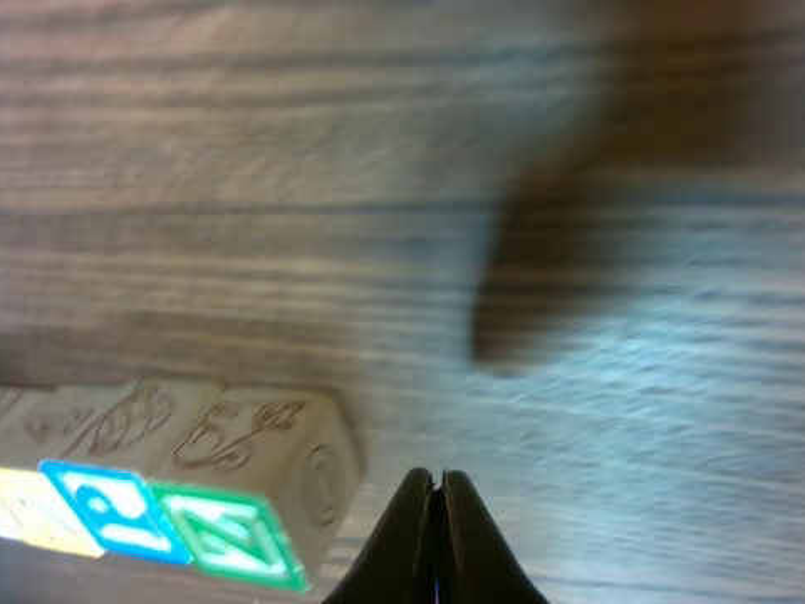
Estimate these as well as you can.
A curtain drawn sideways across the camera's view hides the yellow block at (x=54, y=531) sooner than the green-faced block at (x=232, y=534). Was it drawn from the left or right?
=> left
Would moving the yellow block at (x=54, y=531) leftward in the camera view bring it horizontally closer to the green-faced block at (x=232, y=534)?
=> no
